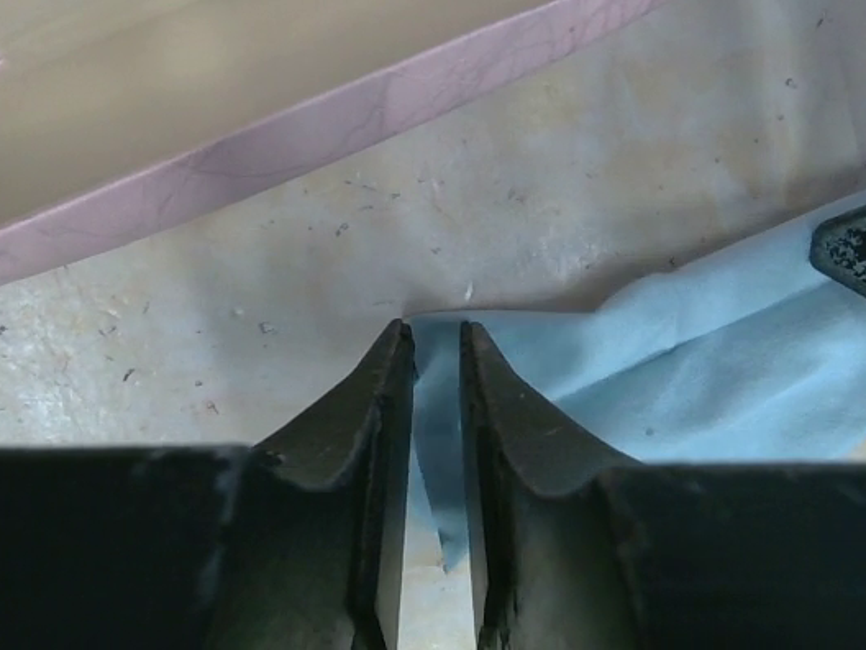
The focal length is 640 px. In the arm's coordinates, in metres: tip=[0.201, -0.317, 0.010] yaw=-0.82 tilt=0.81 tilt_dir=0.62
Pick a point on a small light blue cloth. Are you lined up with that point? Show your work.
Small light blue cloth: pixel (737, 355)
Where the gripper would land, going straight down: (435, 336)
Offset right in the image: about 0.076 m
Offset up in the image: about -0.007 m
Image right, in the arm's axes = (cos(yaw), sin(yaw)) = (cos(-0.82), sin(-0.82)) = (0.682, -0.731)
Image up, in the arm's axes = (-sin(yaw), cos(yaw)) = (0.731, 0.682)
Move = offset right * image right + offset up * image up = 0.076 * (0.682, -0.731) + (-0.007) * (0.731, 0.682) = (0.047, -0.060) m
Goal = tip + move = (0.201, -0.317) + (0.047, -0.060) = (0.248, -0.377) m
Length of the move = sqrt(0.047^2 + (-0.060)^2) = 0.076 m
Lined up (within 0.02 m)? 0.076 >= 0.02, so no
